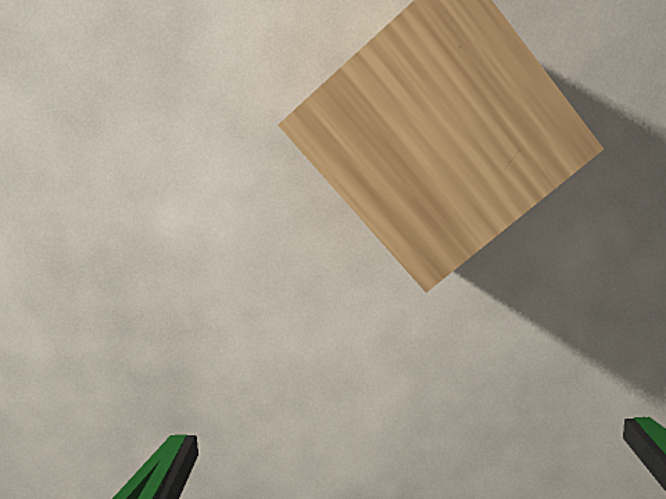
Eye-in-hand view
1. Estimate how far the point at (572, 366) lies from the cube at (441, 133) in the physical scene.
128 mm.
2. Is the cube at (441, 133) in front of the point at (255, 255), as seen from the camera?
Yes.
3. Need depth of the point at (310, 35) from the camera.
195 mm.
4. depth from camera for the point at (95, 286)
222 mm.
